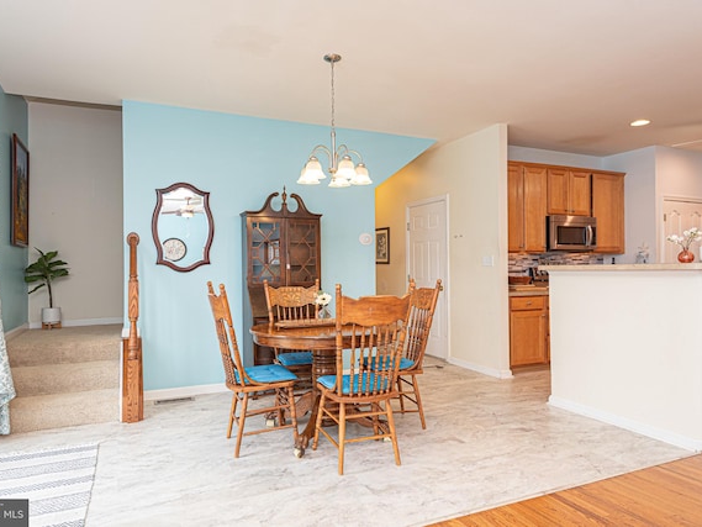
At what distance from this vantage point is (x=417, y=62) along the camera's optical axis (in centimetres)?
343

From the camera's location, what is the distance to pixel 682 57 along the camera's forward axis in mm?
3452

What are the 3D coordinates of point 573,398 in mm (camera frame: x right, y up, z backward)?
(1804, -1094, -3848)

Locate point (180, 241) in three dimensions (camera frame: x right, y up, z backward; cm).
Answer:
(-160, 21, -432)

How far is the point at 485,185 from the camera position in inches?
205

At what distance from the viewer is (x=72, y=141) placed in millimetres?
5275

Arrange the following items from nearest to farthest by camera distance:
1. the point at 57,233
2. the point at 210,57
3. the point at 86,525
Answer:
the point at 86,525, the point at 210,57, the point at 57,233

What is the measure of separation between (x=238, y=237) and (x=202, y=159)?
0.81 metres

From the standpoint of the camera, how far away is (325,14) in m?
2.74

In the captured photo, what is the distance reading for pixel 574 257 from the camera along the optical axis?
6.40 m

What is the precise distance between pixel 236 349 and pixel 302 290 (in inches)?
40.8

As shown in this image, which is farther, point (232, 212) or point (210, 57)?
point (232, 212)

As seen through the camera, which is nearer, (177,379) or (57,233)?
(177,379)

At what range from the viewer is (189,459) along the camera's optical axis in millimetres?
2838

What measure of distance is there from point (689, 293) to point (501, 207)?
2.17m

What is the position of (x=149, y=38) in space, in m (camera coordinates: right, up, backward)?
(-1.31, 1.47, -3.01)

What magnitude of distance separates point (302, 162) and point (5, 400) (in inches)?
126

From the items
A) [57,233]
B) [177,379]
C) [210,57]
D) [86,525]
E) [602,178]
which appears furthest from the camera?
[602,178]

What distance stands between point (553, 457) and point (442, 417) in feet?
2.99

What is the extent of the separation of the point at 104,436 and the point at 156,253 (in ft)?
5.37

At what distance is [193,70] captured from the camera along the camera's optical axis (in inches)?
139

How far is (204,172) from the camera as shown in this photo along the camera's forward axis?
442 centimetres

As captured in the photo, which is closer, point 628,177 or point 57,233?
point 57,233
